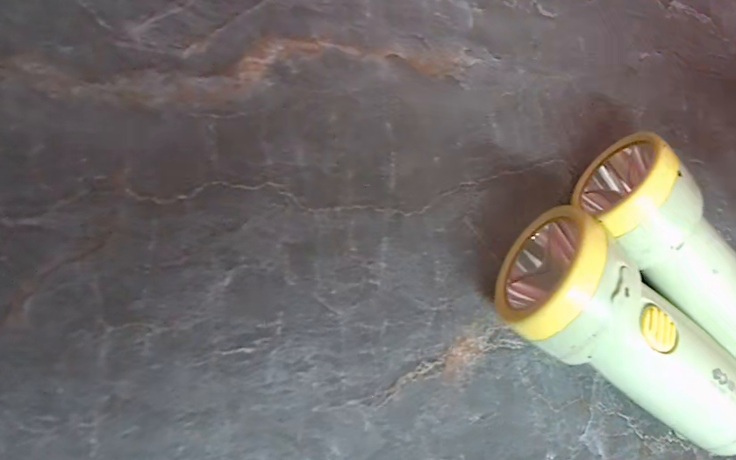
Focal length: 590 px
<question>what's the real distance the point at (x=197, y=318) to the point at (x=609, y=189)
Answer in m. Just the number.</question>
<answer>0.144</answer>
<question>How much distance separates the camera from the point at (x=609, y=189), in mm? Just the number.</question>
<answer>210</answer>
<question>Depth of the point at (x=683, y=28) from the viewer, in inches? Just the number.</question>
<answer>11.0</answer>
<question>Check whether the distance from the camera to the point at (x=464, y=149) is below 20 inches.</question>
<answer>Yes.</answer>
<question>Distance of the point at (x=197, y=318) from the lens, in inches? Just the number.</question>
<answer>7.1</answer>
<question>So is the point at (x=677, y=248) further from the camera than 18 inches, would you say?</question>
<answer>No.</answer>
